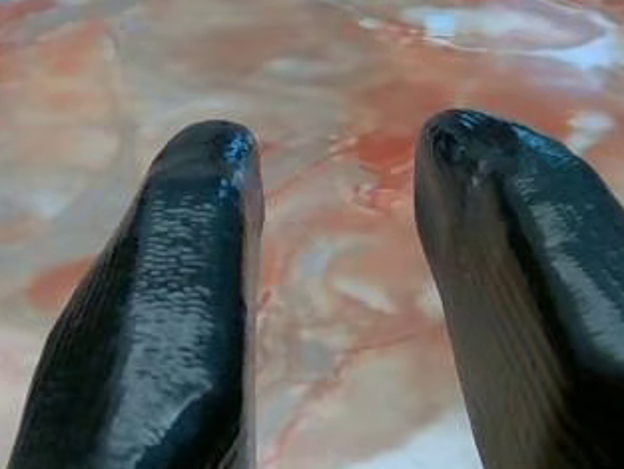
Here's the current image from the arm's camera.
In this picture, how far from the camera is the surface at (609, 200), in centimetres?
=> 7.4 cm
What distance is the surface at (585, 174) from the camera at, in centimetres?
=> 7.7 cm
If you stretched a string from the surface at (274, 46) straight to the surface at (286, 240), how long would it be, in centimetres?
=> 16.1 cm
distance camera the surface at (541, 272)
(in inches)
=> 2.6 in
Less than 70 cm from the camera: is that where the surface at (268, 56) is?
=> Yes
